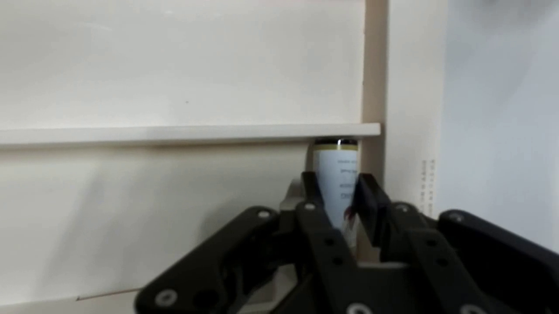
In camera coordinates, the spot at 179,118 has a depth of 0.170 m.
From the look of it, the small white-labelled bottle near 338,187 is 0.157 m from the camera.
In the real scene, the spot at 505,23 and the small white-labelled bottle near 338,187 are separated by 0.168 m, point to point.
Straight-line distance, the spot at 464,26 to the spot at 352,200: 0.141 m.
The distance between the lens and the spot at 464,26 is 0.206 m.
The estimated depth of the spot at 230,20 from the camera is 0.172 m.
Looking through the camera, the spot at 505,23 is about 0.212 m away.
The spot at 424,81 sits 0.179 m from the camera.
